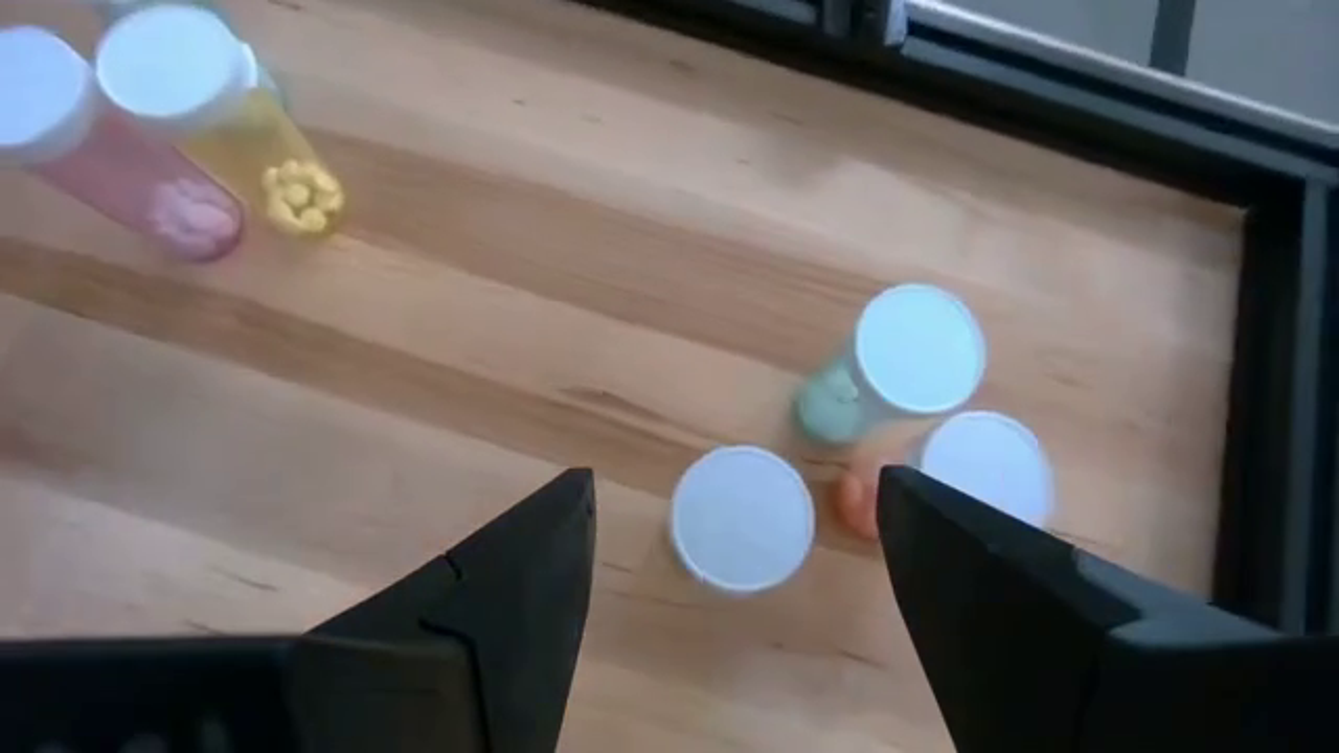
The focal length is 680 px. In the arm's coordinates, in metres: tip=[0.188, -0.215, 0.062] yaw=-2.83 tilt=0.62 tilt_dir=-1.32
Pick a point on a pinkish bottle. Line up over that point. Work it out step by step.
Pinkish bottle: pixel (72, 143)
Spot straight below the gripper: (739, 496)
Offset right in the picture ≈ -0.133 m
Offset up in the picture ≈ 0.070 m
Picture right, in the arm's axes = (cos(yaw), sin(yaw)) = (cos(-2.83), sin(-2.83)) = (-0.952, -0.307)
Picture up, in the arm's axes = (-sin(yaw), cos(yaw)) = (0.307, -0.952)
Move = offset right * picture right + offset up * picture up = -0.133 * (-0.952, -0.307) + 0.070 * (0.307, -0.952) = (0.148, -0.026) m
New position = tip + move = (0.188, -0.215) + (0.148, -0.026) = (0.336, -0.241) m
Distance to move = sqrt(0.148^2 + (-0.026)^2) = 0.150 m
Lined up to begin with (within 0.02 m)? 0.150 >= 0.02, so no
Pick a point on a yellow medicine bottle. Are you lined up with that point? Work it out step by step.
Yellow medicine bottle: pixel (178, 72)
Spot straight below the gripper: (739, 496)
Offset right in the picture ≈ -0.110 m
Offset up in the picture ≈ 0.082 m
Picture right, in the arm's axes = (cos(yaw), sin(yaw)) = (cos(-2.83), sin(-2.83)) = (-0.952, -0.307)
Picture up, in the arm's axes = (-sin(yaw), cos(yaw)) = (0.307, -0.952)
Move = offset right * picture right + offset up * picture up = -0.110 * (-0.952, -0.307) + 0.082 * (0.307, -0.952) = (0.130, -0.044) m
New position = tip + move = (0.188, -0.215) + (0.130, -0.044) = (0.318, -0.259) m
Distance to move = sqrt(0.130^2 + (-0.044)^2) = 0.137 m
Lined up (within 0.02 m)? 0.137 >= 0.02, so no
